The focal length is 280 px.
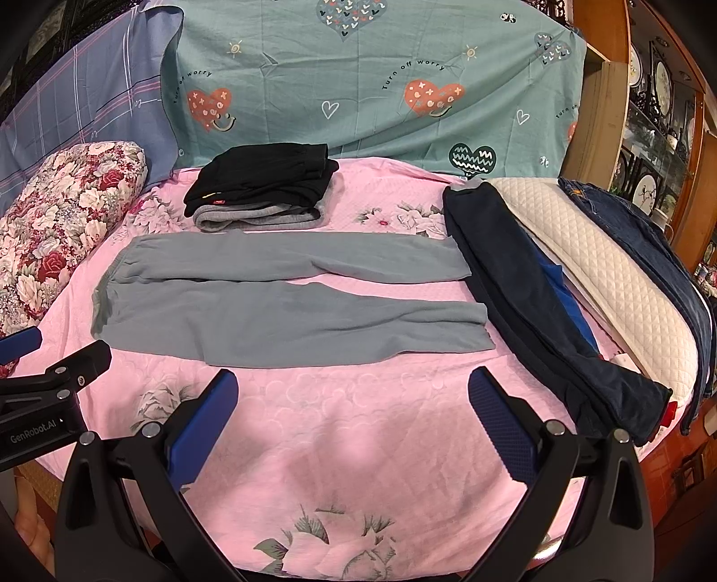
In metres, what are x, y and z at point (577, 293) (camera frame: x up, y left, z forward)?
(-0.001, -0.439, 0.415)

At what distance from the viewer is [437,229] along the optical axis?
1.770 feet

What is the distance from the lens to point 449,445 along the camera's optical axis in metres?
0.23

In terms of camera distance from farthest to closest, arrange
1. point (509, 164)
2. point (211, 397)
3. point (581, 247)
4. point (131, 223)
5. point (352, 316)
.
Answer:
point (509, 164) → point (131, 223) → point (581, 247) → point (352, 316) → point (211, 397)

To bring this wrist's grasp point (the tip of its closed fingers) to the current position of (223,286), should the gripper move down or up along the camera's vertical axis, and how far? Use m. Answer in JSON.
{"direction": "up", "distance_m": 0.046}

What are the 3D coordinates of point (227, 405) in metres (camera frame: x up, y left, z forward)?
(-0.045, 0.051, 0.096)

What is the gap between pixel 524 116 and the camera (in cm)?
59.0

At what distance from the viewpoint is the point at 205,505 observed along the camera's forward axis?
15.5 centimetres

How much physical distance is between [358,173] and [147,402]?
0.64 m

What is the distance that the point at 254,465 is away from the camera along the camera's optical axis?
198mm

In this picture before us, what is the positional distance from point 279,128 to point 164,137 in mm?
345

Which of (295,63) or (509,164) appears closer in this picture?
(295,63)

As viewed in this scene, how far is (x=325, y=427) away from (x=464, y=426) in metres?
0.14

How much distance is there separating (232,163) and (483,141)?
687 millimetres

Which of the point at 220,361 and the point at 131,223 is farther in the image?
the point at 131,223

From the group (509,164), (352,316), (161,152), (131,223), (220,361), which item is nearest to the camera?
(220,361)

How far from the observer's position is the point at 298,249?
0.46 metres

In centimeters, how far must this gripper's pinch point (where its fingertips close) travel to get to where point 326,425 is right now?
14.9

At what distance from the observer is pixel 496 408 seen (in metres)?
0.08

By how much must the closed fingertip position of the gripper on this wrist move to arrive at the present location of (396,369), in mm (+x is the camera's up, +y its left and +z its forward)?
(-50, -46, 173)

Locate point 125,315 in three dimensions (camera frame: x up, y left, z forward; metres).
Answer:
(-0.035, 0.352, 0.315)

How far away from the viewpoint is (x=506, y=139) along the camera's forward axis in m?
0.65

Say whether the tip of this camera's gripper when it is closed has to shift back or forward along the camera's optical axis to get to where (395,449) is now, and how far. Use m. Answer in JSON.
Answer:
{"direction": "forward", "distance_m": 0.095}

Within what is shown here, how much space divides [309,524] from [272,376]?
164 millimetres

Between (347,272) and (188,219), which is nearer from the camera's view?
(347,272)

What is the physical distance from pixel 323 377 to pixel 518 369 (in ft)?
0.81

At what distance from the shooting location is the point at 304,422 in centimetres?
24.3
